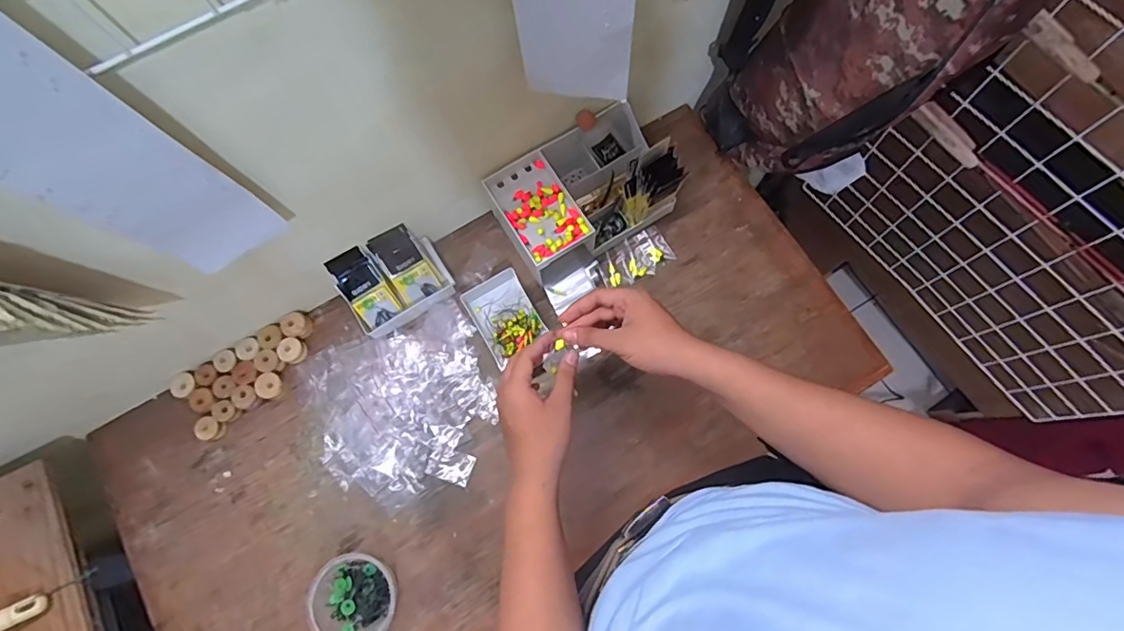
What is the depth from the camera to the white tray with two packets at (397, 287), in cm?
72.7
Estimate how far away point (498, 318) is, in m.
0.732
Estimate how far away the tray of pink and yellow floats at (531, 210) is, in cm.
70.5
